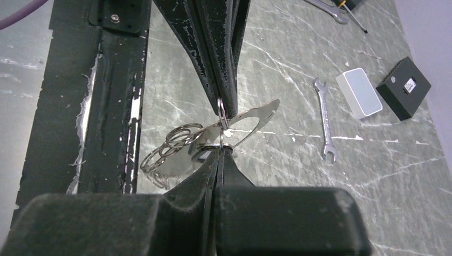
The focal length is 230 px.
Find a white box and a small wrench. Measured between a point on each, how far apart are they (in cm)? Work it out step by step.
White box: pixel (358, 90), depth ≈ 48.5 cm
Small wrench: pixel (321, 86), depth ≈ 47.1 cm
Offset in the image plane ≈ 8.5 cm
Depth offset = 48.5 - 47.1 = 1.4 cm
Total distance = sqrt(offset in the image plane^2 + depth offset^2) = sqrt(8.5^2 + 1.4^2) = 8.6 cm
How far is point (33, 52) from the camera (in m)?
0.296
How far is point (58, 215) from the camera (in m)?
0.032
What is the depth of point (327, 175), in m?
0.415
